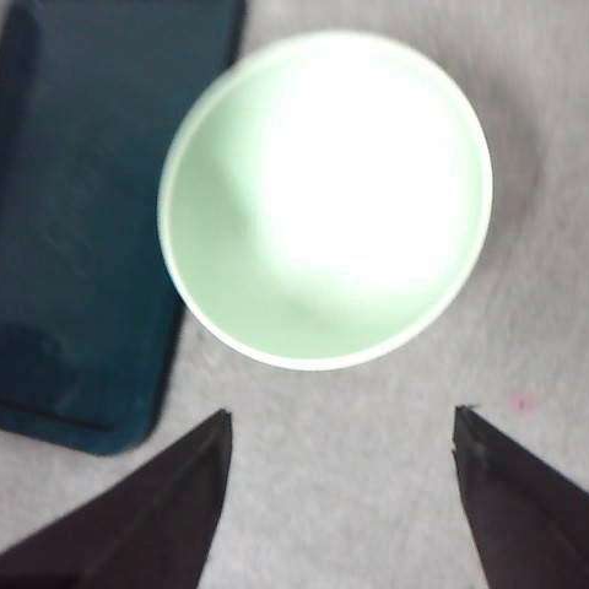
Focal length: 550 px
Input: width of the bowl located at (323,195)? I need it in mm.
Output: 137 millimeters
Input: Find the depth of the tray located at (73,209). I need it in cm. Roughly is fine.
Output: 31 centimeters
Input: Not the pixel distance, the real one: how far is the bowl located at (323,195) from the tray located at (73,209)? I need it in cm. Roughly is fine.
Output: 14 centimeters
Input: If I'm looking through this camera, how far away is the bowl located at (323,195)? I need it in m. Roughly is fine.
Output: 0.28 meters
